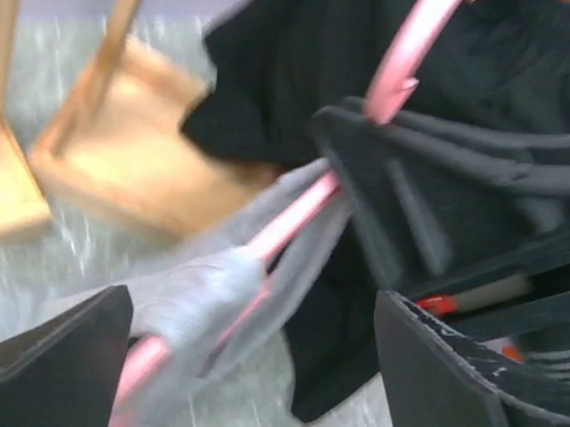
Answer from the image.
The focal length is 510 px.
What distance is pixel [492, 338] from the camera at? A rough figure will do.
175 millimetres
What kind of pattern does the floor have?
Pale, blurry speckles
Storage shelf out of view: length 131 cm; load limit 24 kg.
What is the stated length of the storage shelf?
131 cm
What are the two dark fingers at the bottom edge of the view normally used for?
They are used to grip and hold objects.
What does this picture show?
A blurry close-up from between two dark gripper fingers, showing a pink rod with grey and black cloth hanging around it, and a light wooden frame on a speckled floor behind.
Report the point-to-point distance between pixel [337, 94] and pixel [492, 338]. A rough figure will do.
419 millimetres
